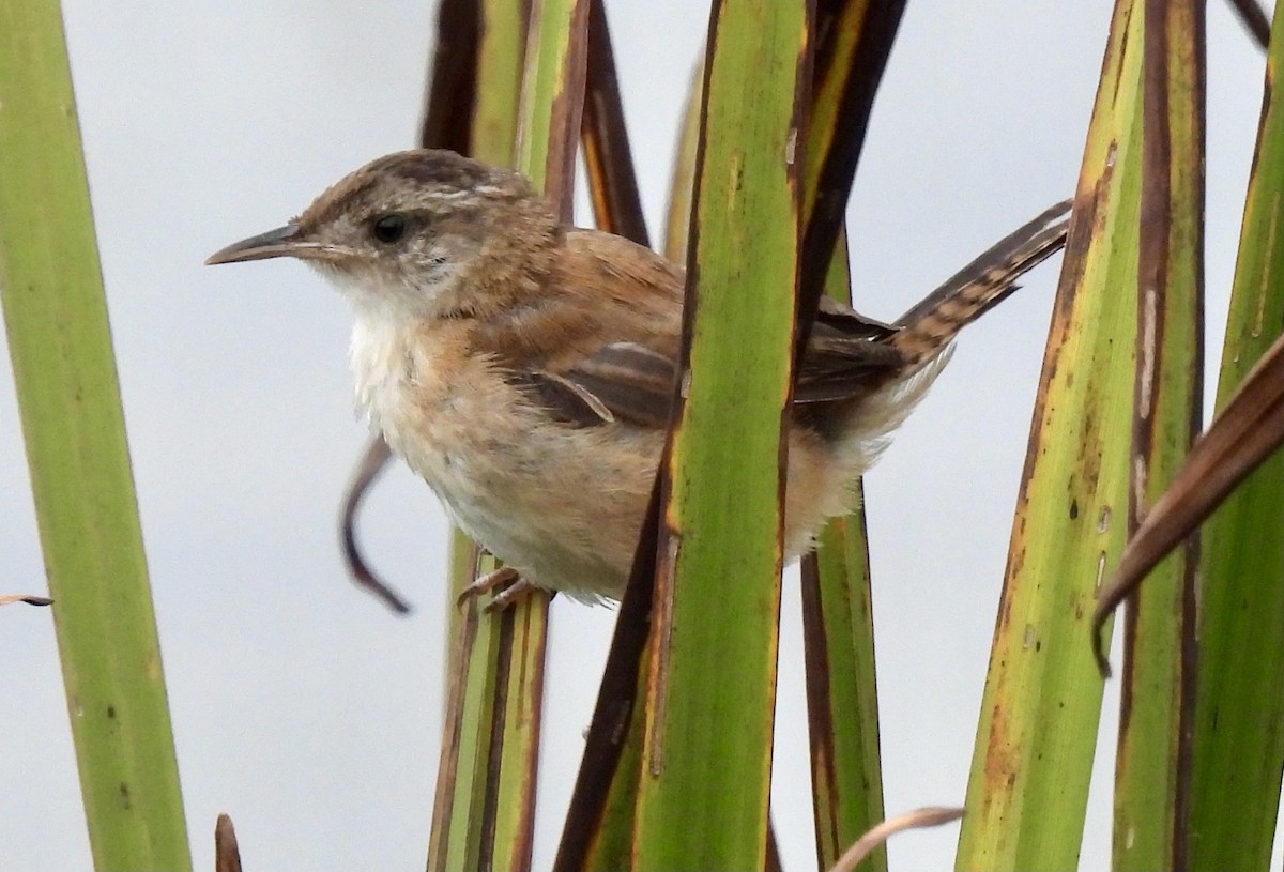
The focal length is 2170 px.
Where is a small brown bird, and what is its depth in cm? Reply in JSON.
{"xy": [579, 363], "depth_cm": 28.9}
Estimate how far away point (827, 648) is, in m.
0.24
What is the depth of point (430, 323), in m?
0.30
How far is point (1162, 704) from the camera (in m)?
0.20
